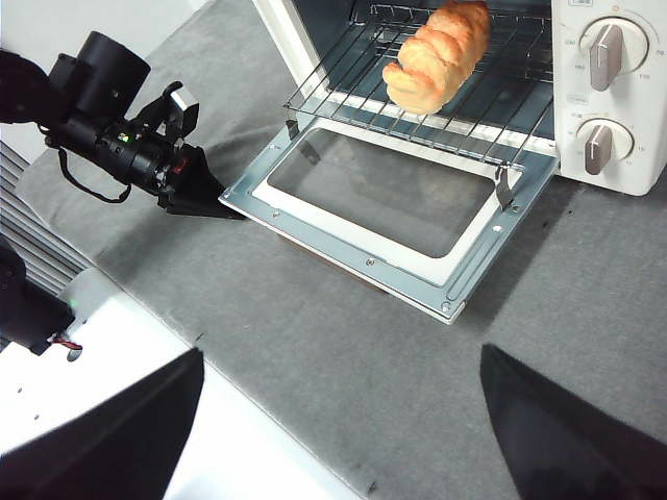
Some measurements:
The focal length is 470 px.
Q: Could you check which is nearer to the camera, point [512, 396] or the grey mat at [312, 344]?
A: point [512, 396]
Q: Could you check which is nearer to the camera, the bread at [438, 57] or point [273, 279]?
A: the bread at [438, 57]
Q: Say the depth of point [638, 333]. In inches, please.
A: 12.7 inches
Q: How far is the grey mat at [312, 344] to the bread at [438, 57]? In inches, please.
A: 10.2 inches
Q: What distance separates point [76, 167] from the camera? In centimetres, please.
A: 72.0 centimetres
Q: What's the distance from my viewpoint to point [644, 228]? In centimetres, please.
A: 36.2 centimetres
